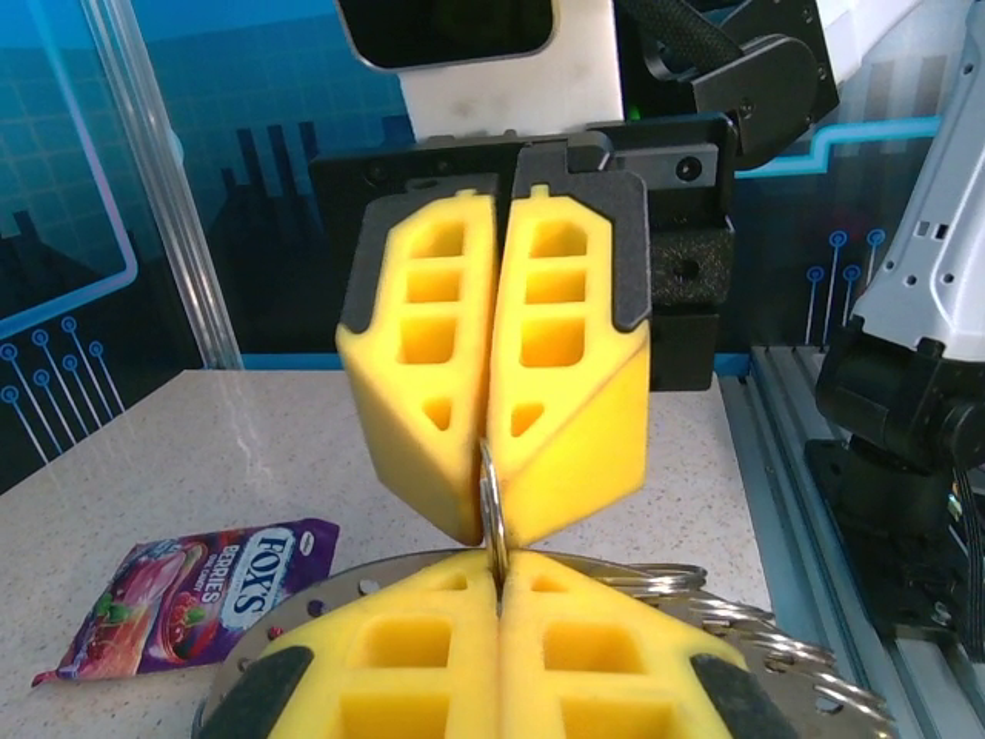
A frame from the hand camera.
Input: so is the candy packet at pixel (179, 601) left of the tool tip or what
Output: Yes.
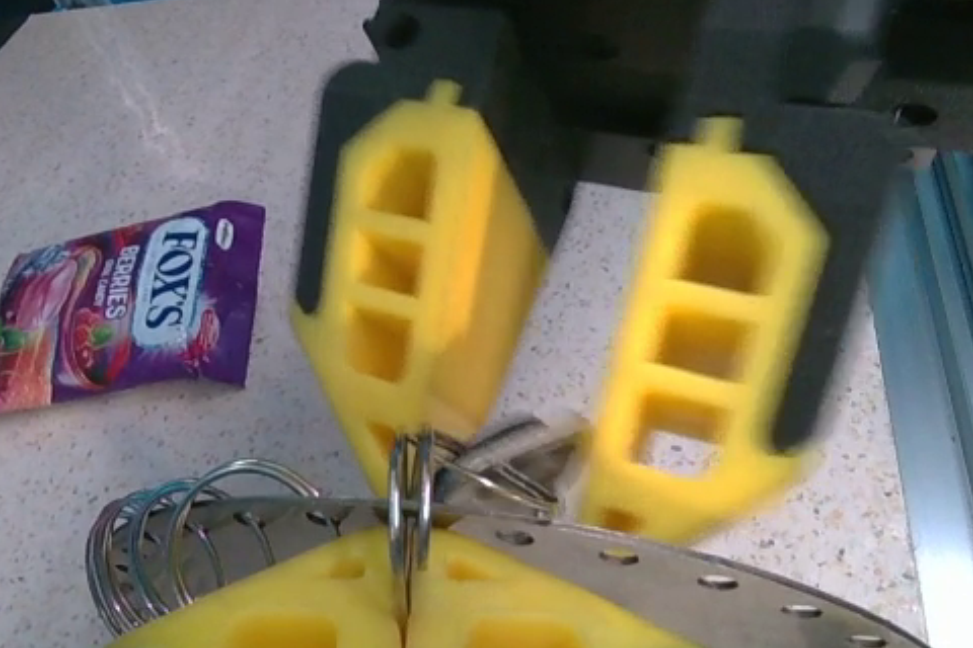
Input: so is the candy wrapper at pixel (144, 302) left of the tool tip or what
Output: Yes.
